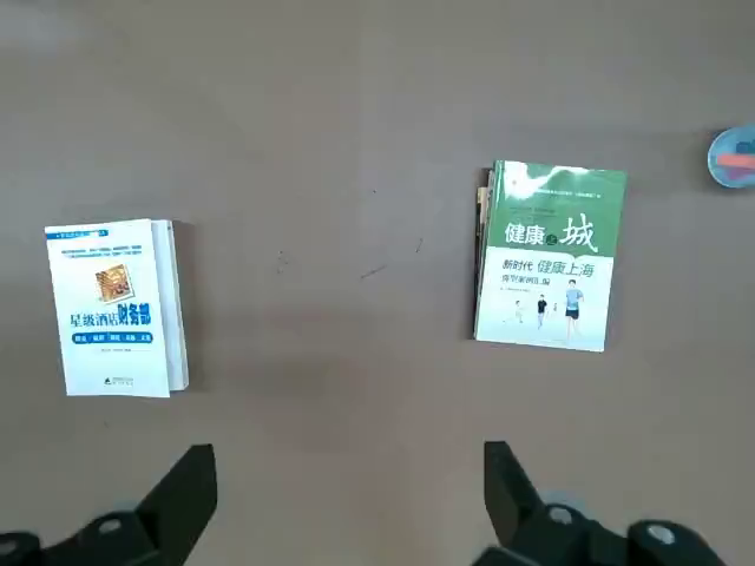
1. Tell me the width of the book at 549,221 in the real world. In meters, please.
0.17 m
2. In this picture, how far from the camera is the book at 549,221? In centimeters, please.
60 cm
